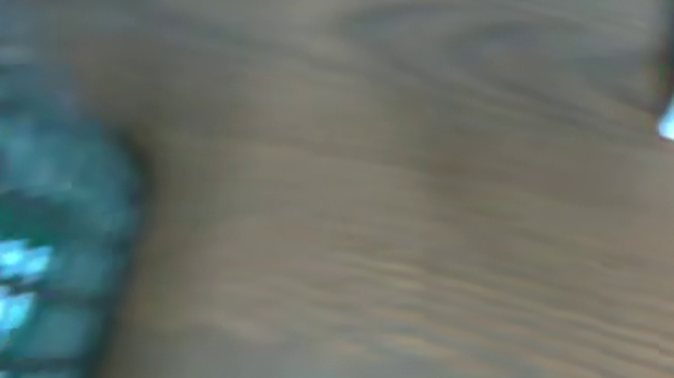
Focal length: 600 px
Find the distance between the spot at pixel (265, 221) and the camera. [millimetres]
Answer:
448
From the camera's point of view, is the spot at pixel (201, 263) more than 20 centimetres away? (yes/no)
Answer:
Yes
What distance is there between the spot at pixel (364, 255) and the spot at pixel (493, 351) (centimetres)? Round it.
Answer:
11
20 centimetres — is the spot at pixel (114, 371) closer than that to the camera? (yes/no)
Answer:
No
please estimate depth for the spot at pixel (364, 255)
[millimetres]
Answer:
432
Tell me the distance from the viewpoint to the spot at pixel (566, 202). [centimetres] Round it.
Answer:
43
